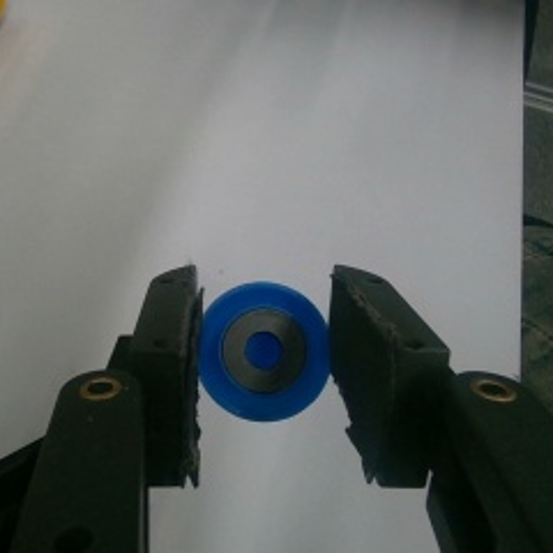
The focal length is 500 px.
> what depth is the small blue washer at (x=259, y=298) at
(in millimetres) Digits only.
91
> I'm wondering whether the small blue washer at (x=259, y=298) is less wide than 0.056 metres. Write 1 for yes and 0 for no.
1
